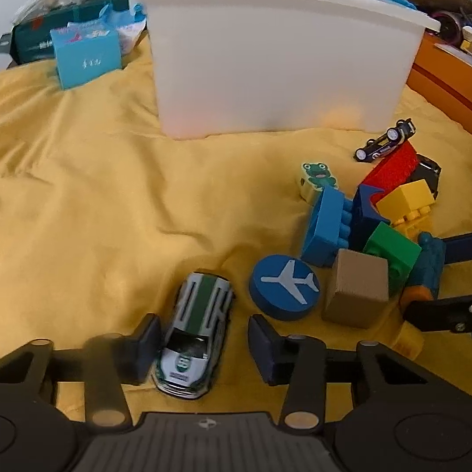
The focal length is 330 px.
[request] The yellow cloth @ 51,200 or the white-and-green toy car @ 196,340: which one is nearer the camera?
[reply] white-and-green toy car
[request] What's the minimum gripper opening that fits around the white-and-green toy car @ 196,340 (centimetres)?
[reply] 2.6
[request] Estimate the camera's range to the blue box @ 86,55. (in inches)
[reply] 12.8
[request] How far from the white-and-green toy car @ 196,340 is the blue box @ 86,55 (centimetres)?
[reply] 35.8
